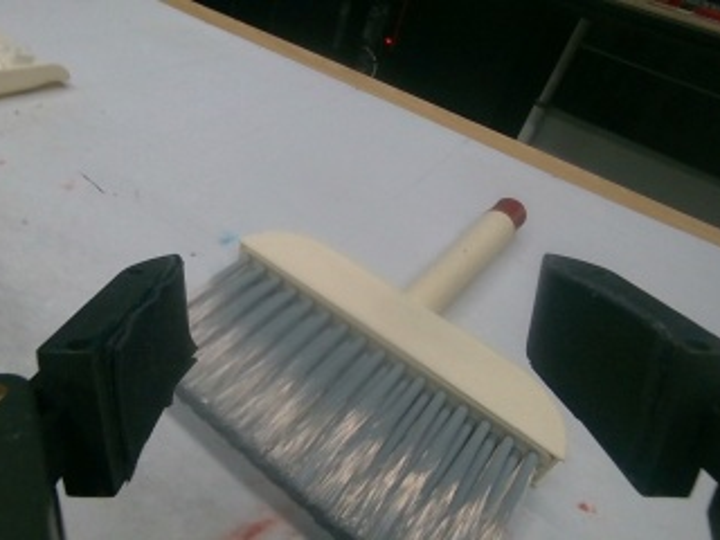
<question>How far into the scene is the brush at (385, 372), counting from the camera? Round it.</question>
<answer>I'd estimate 20 cm.</answer>
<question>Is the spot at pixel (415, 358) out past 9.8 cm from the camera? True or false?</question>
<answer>True</answer>
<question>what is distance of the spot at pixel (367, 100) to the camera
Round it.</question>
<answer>The camera is 46 cm from the spot at pixel (367, 100).</answer>
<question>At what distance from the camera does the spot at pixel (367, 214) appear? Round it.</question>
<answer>That's 31 cm.</answer>
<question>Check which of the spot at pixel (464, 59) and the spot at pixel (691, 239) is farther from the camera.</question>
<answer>The farther one is the spot at pixel (464, 59).</answer>
